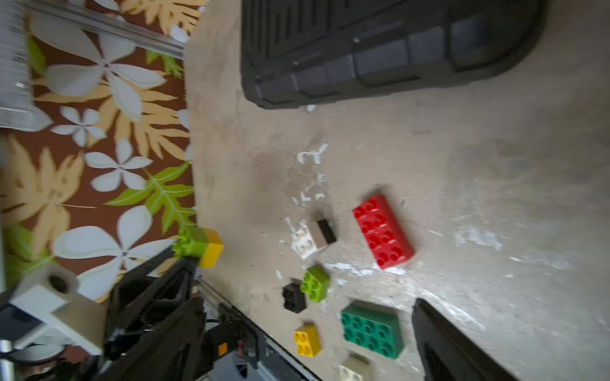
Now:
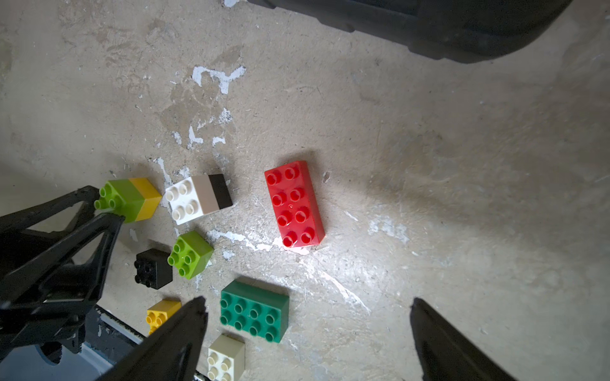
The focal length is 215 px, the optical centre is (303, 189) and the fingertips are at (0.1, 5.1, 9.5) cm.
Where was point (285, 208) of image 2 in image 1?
[372, 234]
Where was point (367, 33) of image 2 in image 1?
[401, 91]
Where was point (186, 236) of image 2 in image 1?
[310, 269]
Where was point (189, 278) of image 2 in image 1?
[316, 302]
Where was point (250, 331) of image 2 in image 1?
[369, 347]
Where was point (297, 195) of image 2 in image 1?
[378, 222]
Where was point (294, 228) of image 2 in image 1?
[383, 249]
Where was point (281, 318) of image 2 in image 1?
[393, 334]
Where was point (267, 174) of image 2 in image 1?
[354, 211]
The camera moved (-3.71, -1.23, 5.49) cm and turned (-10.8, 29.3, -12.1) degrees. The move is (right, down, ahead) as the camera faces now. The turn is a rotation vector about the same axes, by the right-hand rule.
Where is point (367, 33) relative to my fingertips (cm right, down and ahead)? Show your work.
Match in image 1: (401, 91)
Lens distortion: small
Corrected for the turn = (401, 91) rotated by (10.8, -29.3, 12.1) degrees = (311, 64)
Disparity in x = 311 - 367 = -56 px
Pixels from centre = 311 - 303 = 8 px
Depth = (focal length * move right - pixels from centre * move ahead) / disparity = (215 * (-3.71) - 8 * 5.49) / (-56) = (-797.65 - 43.92) / (-56) = -841.57 / (-56) = 15.0 cm
Right of the camera ~ 4.4 cm
Down from the camera ~ -10.2 cm
Offset = (right, down, depth) - fingertips = (4.4, -10.2, 15.0) - (0.1, 5.1, 9.5) = (4.3, -15.3, 5.5) cm
Between the fingers? no
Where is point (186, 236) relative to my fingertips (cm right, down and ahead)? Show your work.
Match in image 1: (310, 269)
Lens distortion: small, but non-square pixels can throw off triangulation
Depth by eye ~ 21.9 cm
Right of the camera ~ -12.0 cm
Down from the camera ~ 4.5 cm
Offset = (right, down, depth) - fingertips = (-12.0, 4.5, 21.9) - (0.1, 5.1, 9.5) = (-12.1, -0.6, 12.4) cm
Between the fingers? no
